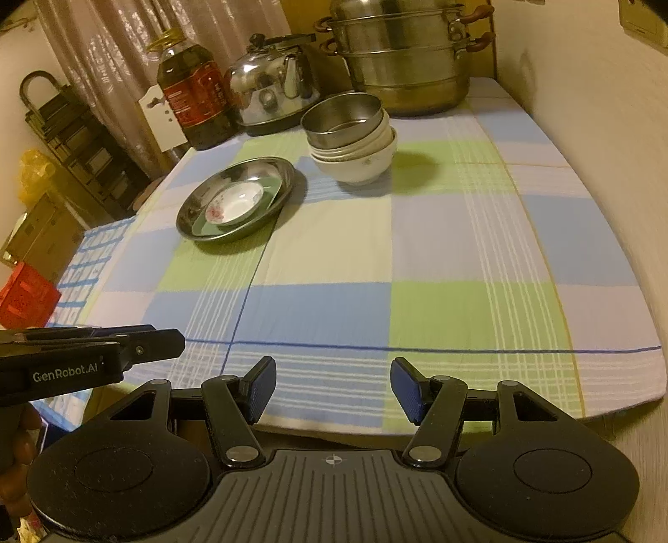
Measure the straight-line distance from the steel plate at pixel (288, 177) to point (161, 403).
approximately 0.444m

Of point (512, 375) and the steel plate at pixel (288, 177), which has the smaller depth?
point (512, 375)

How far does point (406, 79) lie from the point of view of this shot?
approximately 0.468m

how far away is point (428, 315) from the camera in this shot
approximately 0.288m

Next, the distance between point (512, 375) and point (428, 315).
approximately 0.099m

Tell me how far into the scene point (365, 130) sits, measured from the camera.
approximately 0.351m

